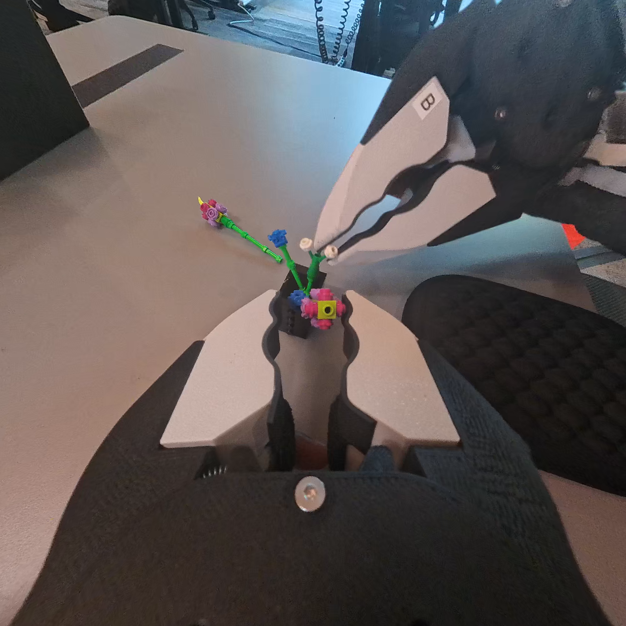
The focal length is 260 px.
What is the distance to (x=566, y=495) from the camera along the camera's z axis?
14.8 centimetres

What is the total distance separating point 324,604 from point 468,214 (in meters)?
0.16

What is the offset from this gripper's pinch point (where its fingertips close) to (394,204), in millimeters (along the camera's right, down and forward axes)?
(87, -105, 133)

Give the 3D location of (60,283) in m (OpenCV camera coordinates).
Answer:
(-0.177, -0.021, 0.184)

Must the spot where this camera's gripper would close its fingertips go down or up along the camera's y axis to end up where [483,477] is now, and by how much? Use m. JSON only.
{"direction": "down", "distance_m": 0.044}

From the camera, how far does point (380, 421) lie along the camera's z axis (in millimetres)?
66

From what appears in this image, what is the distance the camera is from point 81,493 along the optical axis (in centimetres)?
5.3

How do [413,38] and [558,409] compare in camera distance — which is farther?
[413,38]

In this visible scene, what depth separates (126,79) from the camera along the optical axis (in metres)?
0.36

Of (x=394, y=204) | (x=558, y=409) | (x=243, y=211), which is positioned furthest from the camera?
(x=394, y=204)

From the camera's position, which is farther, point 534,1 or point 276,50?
point 276,50

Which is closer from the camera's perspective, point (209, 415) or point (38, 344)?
point (209, 415)

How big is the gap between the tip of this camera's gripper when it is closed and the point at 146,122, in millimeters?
332

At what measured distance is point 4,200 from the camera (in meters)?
0.22

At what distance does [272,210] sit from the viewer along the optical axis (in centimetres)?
25.0

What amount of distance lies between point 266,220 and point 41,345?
18.1 centimetres

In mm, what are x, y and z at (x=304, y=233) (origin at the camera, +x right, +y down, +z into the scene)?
(-8, -73, 239)

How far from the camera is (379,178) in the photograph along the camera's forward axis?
0.430ft

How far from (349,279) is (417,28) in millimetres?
1956

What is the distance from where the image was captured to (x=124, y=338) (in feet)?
0.56

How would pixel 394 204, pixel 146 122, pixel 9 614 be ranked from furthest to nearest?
pixel 146 122 → pixel 394 204 → pixel 9 614

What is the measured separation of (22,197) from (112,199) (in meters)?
0.07

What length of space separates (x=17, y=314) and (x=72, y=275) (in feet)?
0.13

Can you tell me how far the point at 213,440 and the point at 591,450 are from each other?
20.0 cm

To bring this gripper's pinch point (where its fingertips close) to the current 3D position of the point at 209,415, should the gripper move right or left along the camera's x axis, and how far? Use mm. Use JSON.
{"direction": "left", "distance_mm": 26}

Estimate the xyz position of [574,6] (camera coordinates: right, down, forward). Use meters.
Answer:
(0.107, -0.125, 0.107)

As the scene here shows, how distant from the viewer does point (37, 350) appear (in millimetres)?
159
